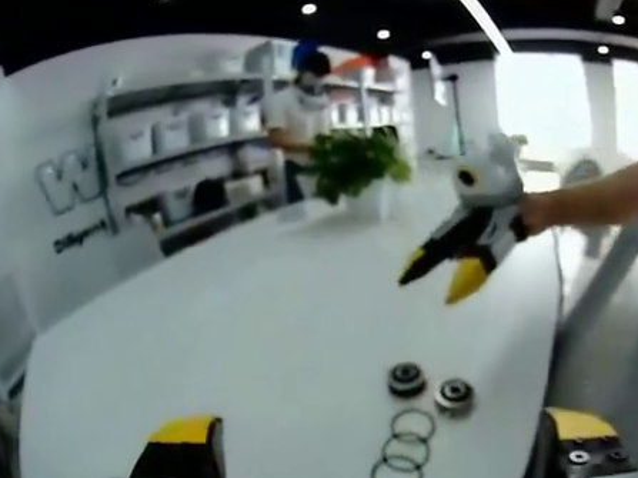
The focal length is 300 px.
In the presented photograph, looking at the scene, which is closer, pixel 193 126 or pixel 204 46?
pixel 193 126

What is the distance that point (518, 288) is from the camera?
1.386ft

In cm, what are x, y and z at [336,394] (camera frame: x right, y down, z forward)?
(1.4, 17.3, 30.9)

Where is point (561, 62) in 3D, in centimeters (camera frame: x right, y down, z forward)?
(360.6, -309.1, 310.1)

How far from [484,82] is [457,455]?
18.338ft

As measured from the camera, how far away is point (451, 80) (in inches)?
74.65

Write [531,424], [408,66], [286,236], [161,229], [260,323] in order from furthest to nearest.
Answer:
[408,66]
[161,229]
[286,236]
[260,323]
[531,424]

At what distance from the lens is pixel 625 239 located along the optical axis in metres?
0.212

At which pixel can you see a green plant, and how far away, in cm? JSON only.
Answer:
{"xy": [358, 163], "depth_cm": 89.6}

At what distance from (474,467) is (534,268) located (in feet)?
1.417

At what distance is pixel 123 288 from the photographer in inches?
34.12

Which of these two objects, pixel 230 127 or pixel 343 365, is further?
pixel 230 127

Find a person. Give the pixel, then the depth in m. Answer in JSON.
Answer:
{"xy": [303, 107], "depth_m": 1.720}

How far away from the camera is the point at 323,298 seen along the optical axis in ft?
1.757

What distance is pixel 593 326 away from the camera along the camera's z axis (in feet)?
0.783

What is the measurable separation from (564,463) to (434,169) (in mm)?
2158

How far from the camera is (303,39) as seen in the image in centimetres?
320.9

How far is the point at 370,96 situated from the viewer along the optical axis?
385.8cm

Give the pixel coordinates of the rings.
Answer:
(401, 455)

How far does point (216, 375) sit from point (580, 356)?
0.476 meters
